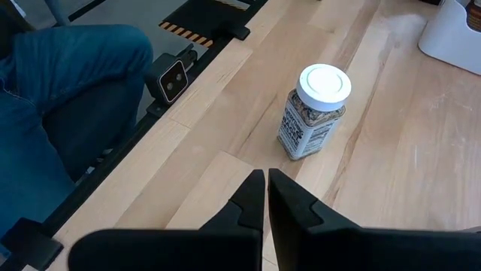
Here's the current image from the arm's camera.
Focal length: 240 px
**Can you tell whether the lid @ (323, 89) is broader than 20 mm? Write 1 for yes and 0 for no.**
1

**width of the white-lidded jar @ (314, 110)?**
52 mm

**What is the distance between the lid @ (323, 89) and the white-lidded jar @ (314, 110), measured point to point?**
19 mm

